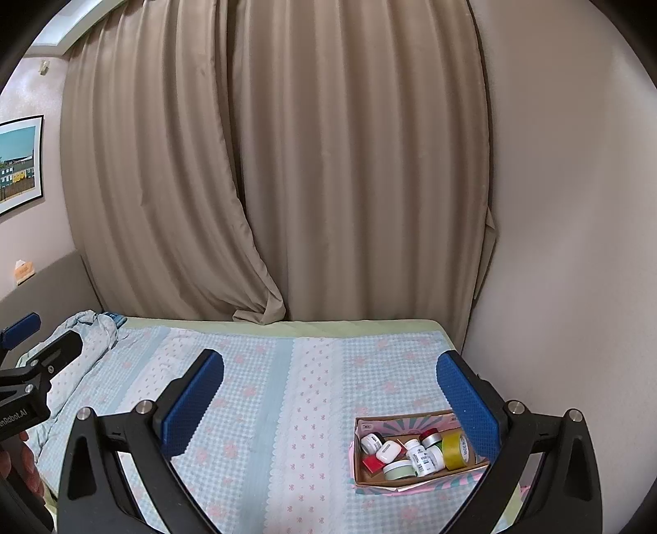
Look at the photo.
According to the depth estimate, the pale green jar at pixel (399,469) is 15.8 inches from the camera.
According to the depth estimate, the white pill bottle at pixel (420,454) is 17.4 inches from the camera.
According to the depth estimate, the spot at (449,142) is 27.2 inches from the camera.
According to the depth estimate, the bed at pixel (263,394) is 26.8 inches from the camera.
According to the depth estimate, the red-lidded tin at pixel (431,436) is 18.7 inches from the camera.
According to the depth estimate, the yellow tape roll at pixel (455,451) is 15.7 inches from the camera.
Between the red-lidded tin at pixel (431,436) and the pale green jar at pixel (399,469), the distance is 4.8 inches.
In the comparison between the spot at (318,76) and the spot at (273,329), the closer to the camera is the spot at (318,76).
